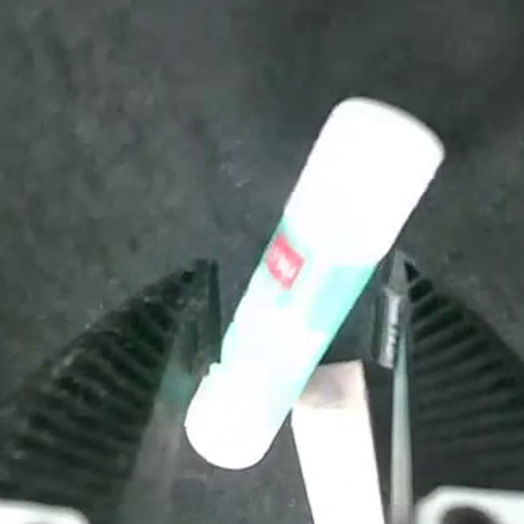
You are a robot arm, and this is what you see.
Tell me the width of the glue stick at pixel x=373, y=160 in the real world.
0.7 inches
The glue stick at pixel x=373, y=160 is how far from the camera?
(a) 9.0 inches (b) 4.7 inches (c) 2.5 inches (d) 1.3 inches
b
